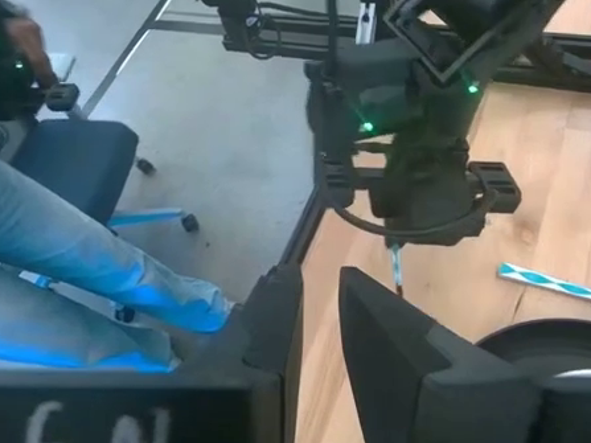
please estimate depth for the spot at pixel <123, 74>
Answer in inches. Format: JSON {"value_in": 86.3}
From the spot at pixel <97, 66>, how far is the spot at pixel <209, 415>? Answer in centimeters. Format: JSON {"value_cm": 259.6}
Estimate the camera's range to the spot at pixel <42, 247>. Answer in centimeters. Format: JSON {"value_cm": 89.9}
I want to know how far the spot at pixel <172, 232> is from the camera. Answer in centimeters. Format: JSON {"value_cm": 164.0}
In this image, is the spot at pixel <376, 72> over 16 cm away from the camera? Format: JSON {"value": true}
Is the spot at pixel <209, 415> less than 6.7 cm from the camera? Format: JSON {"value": true}
